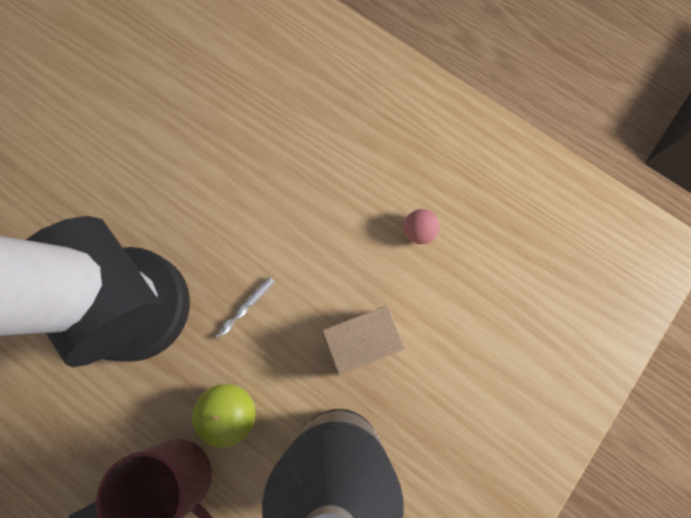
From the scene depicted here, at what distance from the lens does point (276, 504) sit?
308 millimetres

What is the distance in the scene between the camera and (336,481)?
0.292 m

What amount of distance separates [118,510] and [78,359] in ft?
0.475

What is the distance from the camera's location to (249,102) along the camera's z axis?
640 mm

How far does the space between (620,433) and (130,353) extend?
4.280ft

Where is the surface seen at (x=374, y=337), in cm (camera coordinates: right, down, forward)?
(3.0, 7.9, 53.0)

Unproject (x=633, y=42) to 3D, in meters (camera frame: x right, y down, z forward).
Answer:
(0.895, -0.673, 1.617)

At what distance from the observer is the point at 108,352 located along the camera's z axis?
492 mm

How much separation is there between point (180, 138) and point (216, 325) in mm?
229

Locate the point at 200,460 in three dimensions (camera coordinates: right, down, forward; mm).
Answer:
(-144, 200, 528)

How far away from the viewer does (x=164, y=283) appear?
55.7 centimetres

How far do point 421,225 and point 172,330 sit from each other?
0.285 m

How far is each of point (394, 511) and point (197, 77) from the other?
54.3 cm

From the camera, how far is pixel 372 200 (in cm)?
61.3

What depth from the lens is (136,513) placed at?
0.503 metres

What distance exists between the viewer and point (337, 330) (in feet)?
1.744

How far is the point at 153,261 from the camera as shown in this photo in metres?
0.563
